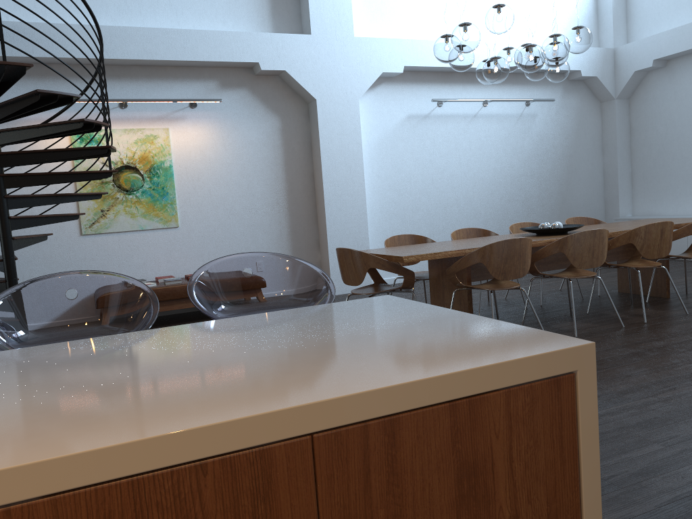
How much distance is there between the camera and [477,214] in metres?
9.12

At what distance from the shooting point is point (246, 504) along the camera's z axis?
94 cm

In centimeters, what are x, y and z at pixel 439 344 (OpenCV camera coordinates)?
(20, 18, 129)

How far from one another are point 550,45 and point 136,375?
4986 mm

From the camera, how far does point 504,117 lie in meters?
9.22

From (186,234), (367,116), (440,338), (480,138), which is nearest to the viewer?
(440,338)

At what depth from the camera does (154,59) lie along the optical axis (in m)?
6.86

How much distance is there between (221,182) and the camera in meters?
7.54

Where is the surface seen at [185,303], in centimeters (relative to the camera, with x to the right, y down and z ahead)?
(-176, 48, 659)

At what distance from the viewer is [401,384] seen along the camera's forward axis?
1.04m

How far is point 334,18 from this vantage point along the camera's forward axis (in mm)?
7704

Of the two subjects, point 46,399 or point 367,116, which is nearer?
point 46,399

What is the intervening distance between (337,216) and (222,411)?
22.8 feet

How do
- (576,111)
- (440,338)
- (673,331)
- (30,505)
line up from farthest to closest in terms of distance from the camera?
(576,111), (673,331), (440,338), (30,505)

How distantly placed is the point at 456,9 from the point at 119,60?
485cm

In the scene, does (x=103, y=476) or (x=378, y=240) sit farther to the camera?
(x=378, y=240)

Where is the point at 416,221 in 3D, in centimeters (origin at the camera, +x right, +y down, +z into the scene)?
(102, -54, 870)

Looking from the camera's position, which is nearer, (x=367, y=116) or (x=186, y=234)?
(x=186, y=234)

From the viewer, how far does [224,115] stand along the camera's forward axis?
7.50m

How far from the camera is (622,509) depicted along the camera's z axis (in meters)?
2.18

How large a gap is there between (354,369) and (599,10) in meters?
10.5

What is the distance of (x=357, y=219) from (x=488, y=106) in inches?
115

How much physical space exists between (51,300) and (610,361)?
3447 mm
